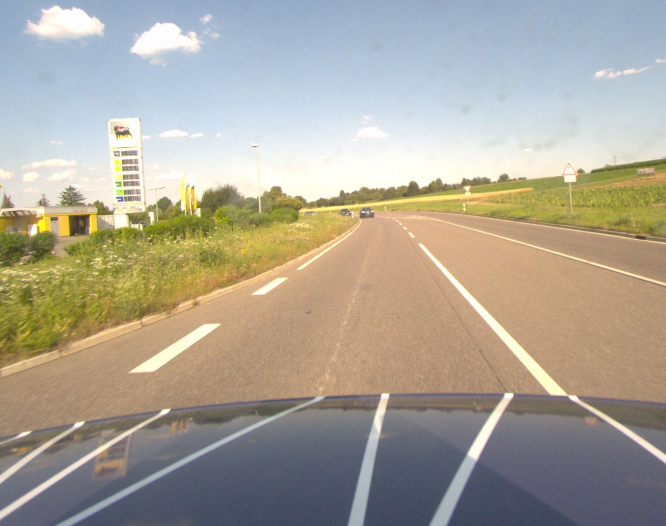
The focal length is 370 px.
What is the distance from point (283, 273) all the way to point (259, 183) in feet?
86.9

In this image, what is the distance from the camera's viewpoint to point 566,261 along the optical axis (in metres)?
8.65

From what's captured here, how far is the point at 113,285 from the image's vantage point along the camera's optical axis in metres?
7.41

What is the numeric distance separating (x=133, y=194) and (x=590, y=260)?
68.7ft

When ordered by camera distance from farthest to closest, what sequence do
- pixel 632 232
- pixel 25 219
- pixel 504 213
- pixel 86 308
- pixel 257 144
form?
1. pixel 25 219
2. pixel 257 144
3. pixel 504 213
4. pixel 632 232
5. pixel 86 308

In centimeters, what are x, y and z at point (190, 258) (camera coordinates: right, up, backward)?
(-339, 17, -969)

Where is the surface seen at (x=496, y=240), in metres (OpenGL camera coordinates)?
(6.62, 0.88, -13.86)

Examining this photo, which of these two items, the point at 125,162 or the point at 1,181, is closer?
the point at 125,162

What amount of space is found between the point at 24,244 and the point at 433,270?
1630 cm

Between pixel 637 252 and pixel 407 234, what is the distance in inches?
423

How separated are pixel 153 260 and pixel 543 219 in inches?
756

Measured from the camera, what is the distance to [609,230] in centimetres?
1282

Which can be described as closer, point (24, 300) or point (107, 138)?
point (24, 300)

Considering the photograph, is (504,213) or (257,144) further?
(257,144)

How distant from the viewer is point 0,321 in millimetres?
5350

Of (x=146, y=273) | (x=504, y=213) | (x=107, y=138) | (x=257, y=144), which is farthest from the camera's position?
(x=257, y=144)

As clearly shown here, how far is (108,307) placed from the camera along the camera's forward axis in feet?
20.7

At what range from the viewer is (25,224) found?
5613 cm

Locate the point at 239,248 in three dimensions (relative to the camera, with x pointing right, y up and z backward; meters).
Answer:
(-2.84, 0.51, -12.29)

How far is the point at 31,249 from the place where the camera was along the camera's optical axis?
57.2ft

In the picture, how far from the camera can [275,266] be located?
1004cm

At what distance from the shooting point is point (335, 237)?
61.1 feet

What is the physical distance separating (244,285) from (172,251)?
2.70 meters
